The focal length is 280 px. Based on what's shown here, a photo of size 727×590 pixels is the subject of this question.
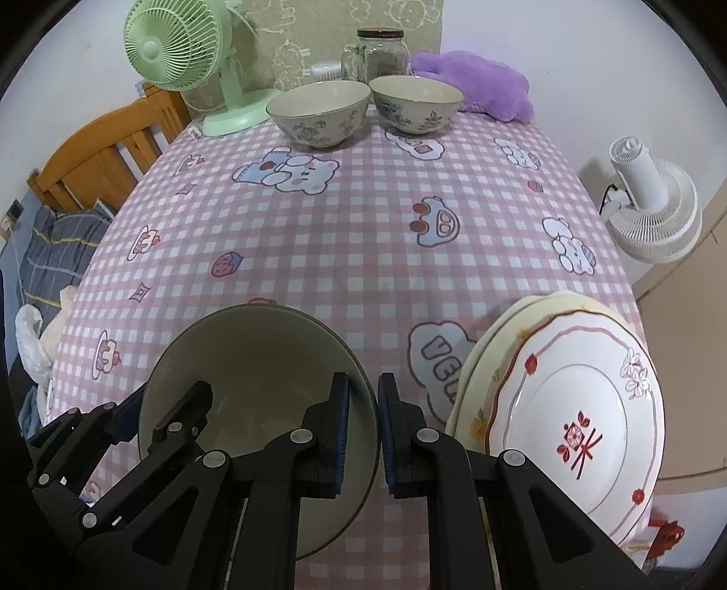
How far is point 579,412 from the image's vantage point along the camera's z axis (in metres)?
0.140

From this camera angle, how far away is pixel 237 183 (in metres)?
0.288

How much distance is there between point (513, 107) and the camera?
12.90 inches

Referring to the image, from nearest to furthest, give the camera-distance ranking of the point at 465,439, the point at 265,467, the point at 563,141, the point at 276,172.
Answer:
the point at 265,467
the point at 465,439
the point at 276,172
the point at 563,141

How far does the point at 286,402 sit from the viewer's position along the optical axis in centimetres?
15.8

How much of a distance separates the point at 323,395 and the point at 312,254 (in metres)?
0.133

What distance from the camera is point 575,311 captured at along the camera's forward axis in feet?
0.484

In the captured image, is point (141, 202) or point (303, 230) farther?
point (141, 202)

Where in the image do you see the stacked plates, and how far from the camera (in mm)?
(581, 409), 141 mm

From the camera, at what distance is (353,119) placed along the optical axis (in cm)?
25.6

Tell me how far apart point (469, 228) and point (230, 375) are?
0.234 metres

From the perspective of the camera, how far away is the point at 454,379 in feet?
0.603

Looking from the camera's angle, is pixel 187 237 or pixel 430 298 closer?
pixel 430 298

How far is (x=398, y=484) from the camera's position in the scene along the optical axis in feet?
0.215

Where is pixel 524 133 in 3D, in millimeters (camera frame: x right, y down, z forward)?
(278, -303, 345)

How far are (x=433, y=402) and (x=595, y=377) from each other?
0.128m

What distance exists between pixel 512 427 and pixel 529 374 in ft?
0.104

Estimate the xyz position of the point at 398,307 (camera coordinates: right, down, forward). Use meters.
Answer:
(0.028, -0.003, 0.209)
